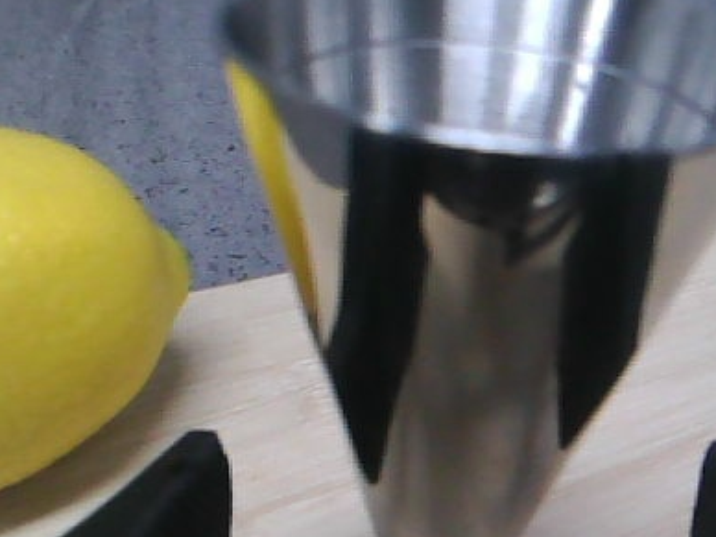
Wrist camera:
Input: In the wrist camera image, what side-to-side and up-down translation aligns the tool tip with the lemon?
Options: 2.8 inches right, 0.5 inches up | 2.8 inches left, 0.5 inches up
Output: 2.8 inches left, 0.5 inches up
Input: Estimate how much forward motion is left before the fingertips draw level with the lemon.
Options: 1.0 inches | 0.6 inches | 1.6 inches | 2.8 inches
Output: 1.6 inches
Input: How far am I from the steel jigger, measured at the fingertips?
Options: 2.9 inches | 4.6 inches | 7.4 inches
Output: 2.9 inches
